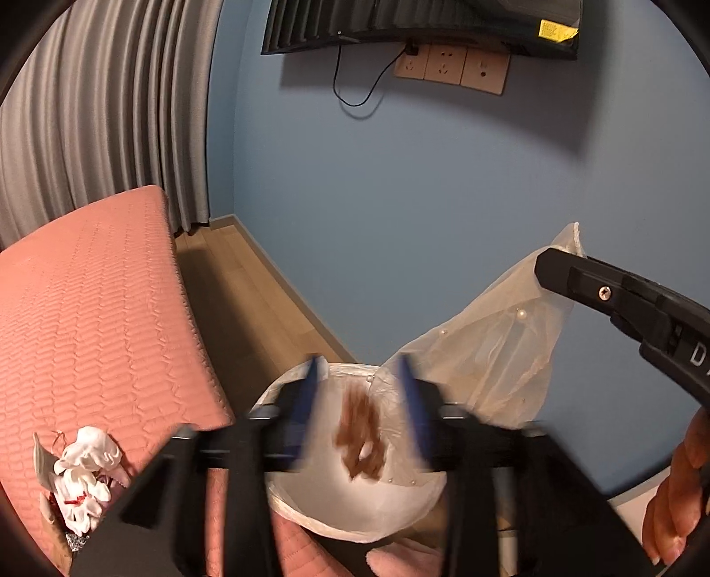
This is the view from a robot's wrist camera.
**Question:** Work out how far the surface at column 350, row 217 is from the camera's viewpoint. (Unit: inches) A rough figure will do.
**Answer:** 29 inches

**Question:** Estimate the distance between the camera and the surface at column 588, row 354. (Unit: inches) A rough figure will do.
**Answer:** 14 inches

**Question:** In this picture, how far from the camera is the surface at column 463, row 208? (Unit: inches) A rough figure will do.
**Answer:** 19 inches

**Question:** Measure how far the surface at column 275, row 421 and the surface at column 350, row 217 are from each other. (Unit: inches) A rough figure will do.
**Answer:** 28 inches

**Question:** In terms of distance from the camera, by what margin does the surface at column 537, row 164 exceed the surface at column 275, row 421? (Unit: inches) A rough figure will do.
**Answer:** 10 inches

**Question:** Which is at a greater distance from the camera, the surface at column 181, row 287 or the surface at column 483, row 82?
**Answer:** the surface at column 181, row 287

